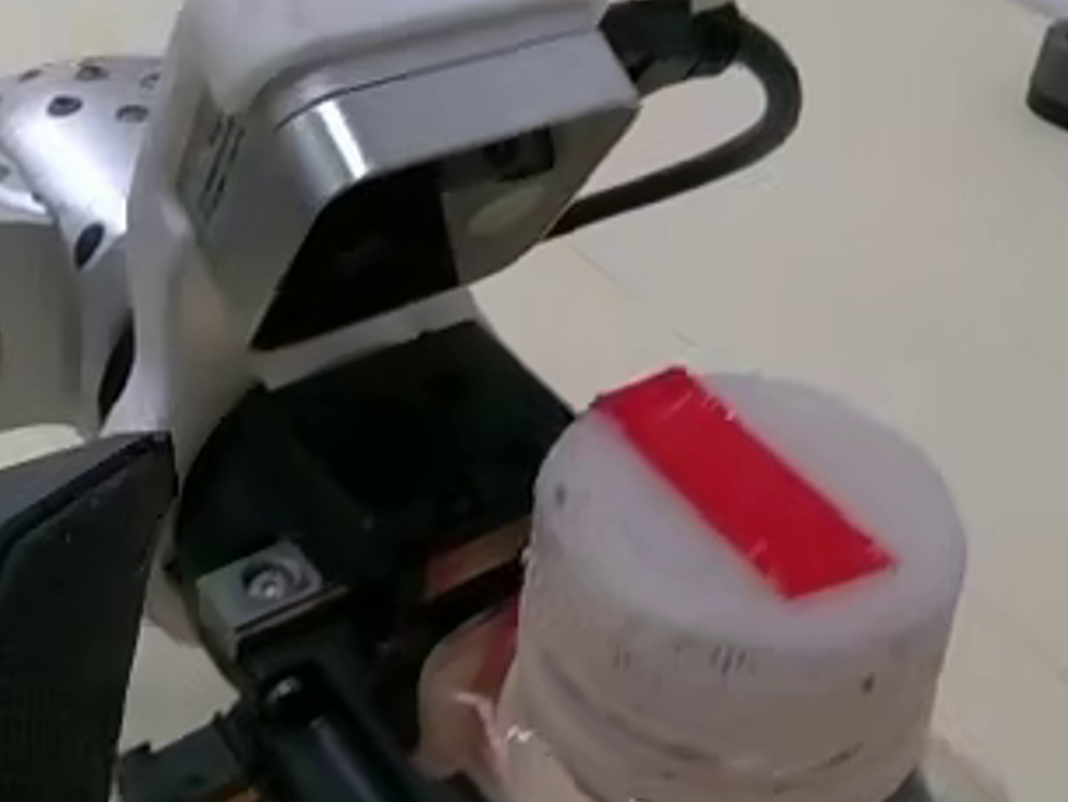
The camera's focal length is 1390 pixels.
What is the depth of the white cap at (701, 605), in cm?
12.9
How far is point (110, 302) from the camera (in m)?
0.206
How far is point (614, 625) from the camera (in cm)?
12.6
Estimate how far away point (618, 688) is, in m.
0.128
